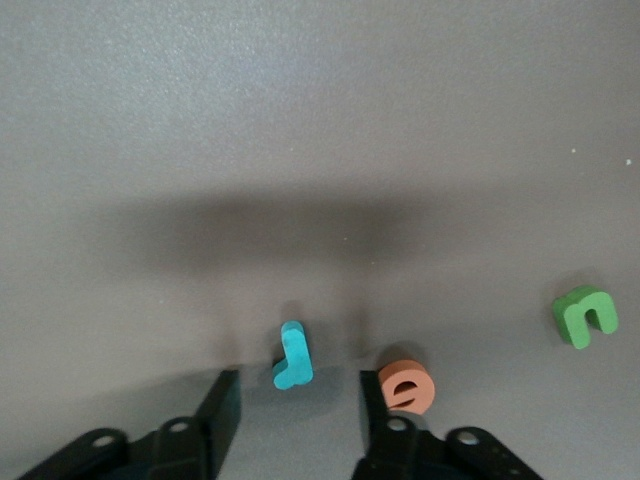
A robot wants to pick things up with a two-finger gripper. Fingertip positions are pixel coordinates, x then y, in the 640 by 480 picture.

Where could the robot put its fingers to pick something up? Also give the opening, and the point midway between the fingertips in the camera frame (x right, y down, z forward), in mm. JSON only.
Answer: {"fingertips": [[537, 335], [629, 292]], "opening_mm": 48, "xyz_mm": [119, 32, 176]}

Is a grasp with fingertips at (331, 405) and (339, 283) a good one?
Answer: No

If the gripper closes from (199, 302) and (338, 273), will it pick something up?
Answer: No

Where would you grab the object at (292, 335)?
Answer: [[257, 408], [324, 294]]

